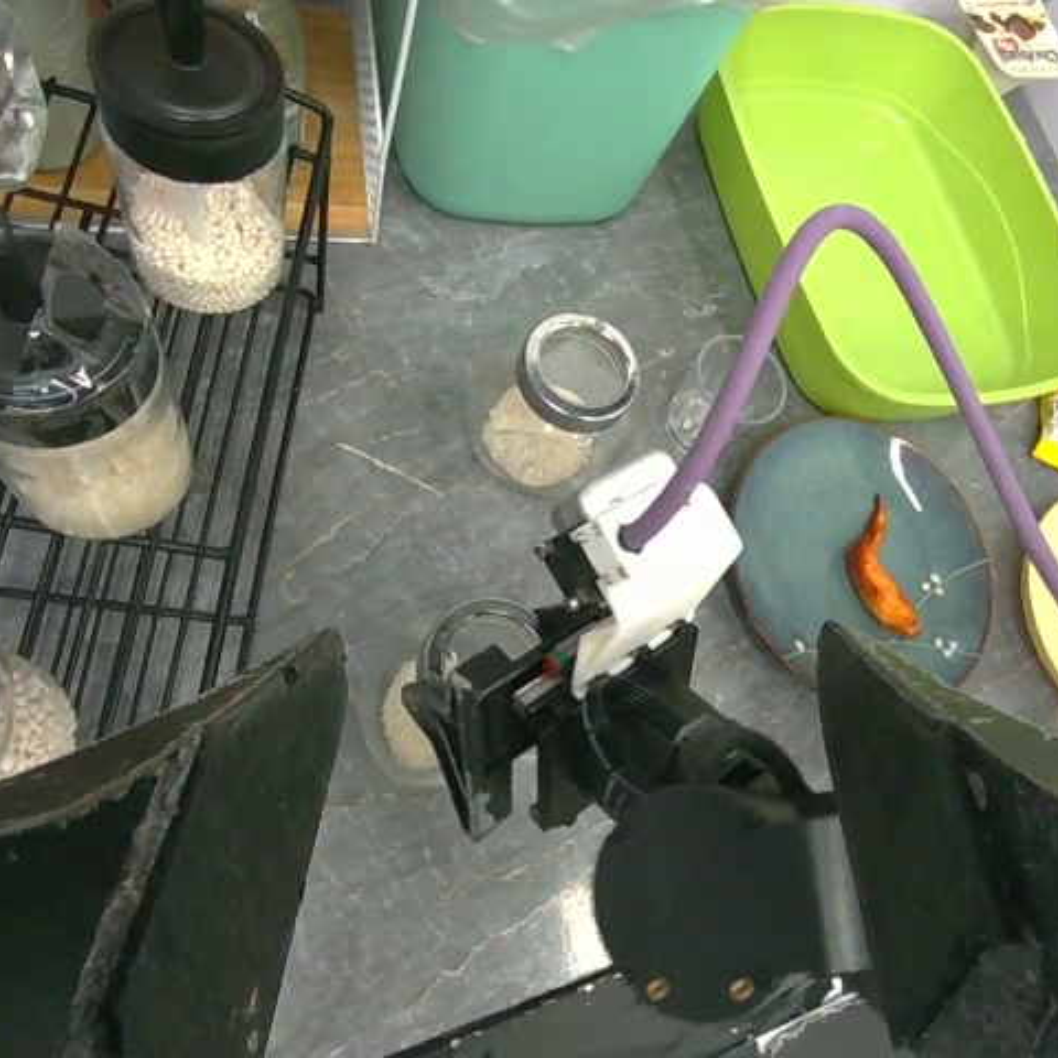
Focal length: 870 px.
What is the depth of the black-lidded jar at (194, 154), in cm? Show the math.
True size ≈ 5.9 cm
Opposite edges: (116, 169), (283, 139)
Apparent size = sqrt((283 - 116)^2 + (169 - 139)^2) = 170 px
Depth = focal length * true size / apparent size = 870 * 5.9 / 170 = 30.2 cm
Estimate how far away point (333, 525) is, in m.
0.511
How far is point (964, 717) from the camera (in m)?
0.098
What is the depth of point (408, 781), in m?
0.478
